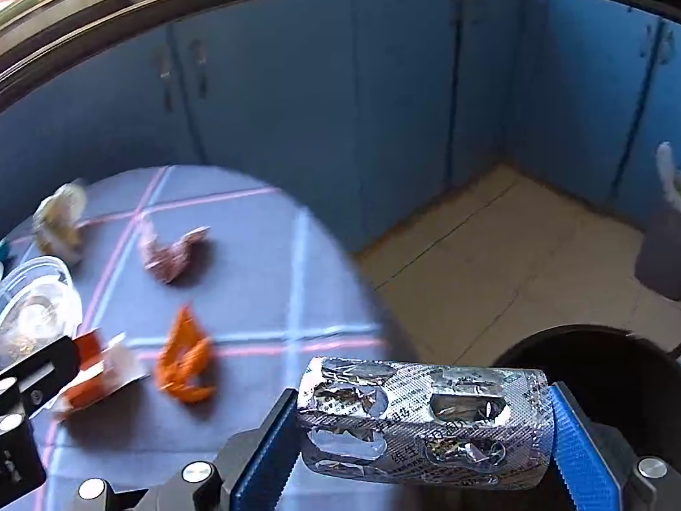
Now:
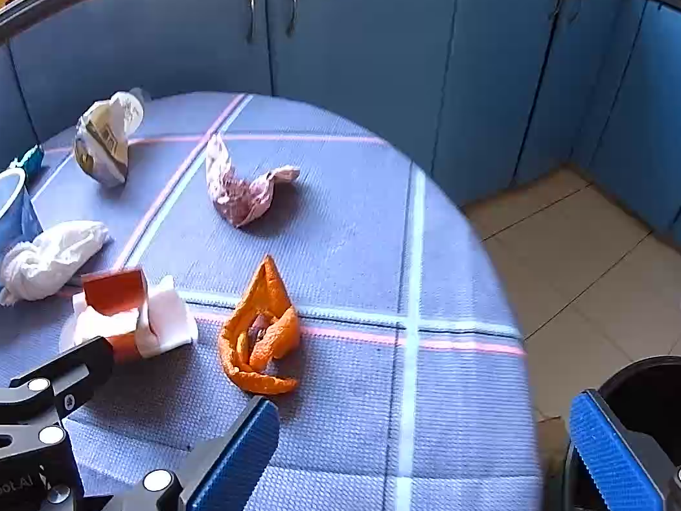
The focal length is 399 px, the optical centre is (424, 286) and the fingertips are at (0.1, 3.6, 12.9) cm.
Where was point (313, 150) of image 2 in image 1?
[219, 209]
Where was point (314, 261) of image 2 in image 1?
[223, 300]
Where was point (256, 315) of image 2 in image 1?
[181, 347]
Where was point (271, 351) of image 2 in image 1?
[189, 371]
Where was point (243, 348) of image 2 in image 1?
[172, 372]
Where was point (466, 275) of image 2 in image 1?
[334, 290]
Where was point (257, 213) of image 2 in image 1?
[179, 270]
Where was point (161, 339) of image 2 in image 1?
[118, 380]
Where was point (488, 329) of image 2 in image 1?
[352, 329]
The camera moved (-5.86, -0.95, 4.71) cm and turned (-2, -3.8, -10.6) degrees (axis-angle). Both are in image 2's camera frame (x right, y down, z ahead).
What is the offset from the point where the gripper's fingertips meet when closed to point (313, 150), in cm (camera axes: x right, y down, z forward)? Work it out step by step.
Match in image 1: (219, 209)
Lens distortion: too large to triangulate
Depth: about 26.0 cm
Right of the camera: about -7.8 cm
Down from the camera: about -9.5 cm
Offset = (right, down, depth) - fingertips = (-7.8, -9.5, 26.0) - (0.1, 3.6, 12.9) = (-7.9, -13.1, 13.1) cm
Between the fingers? no
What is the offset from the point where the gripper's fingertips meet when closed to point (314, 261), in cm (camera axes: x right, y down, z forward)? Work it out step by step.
Match in image 1: (223, 300)
Lens distortion: too large to triangulate
Depth: about 19.5 cm
Right of the camera: about -5.6 cm
Down from the camera: about -1.2 cm
Offset = (right, down, depth) - fingertips = (-5.6, -1.2, 19.5) - (0.1, 3.6, 12.9) = (-5.7, -4.8, 6.6) cm
Between the fingers? no
